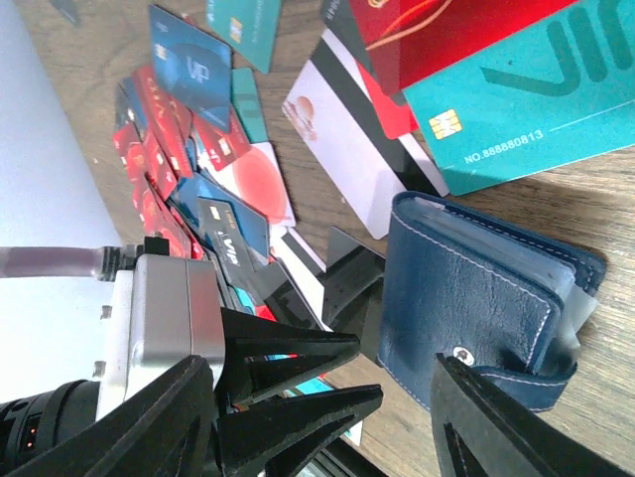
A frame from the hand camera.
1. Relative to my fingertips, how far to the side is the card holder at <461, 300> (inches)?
right by 2.1
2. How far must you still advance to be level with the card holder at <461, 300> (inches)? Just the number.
2.1
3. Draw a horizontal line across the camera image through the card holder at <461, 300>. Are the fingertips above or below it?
below
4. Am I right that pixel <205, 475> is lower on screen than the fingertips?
yes
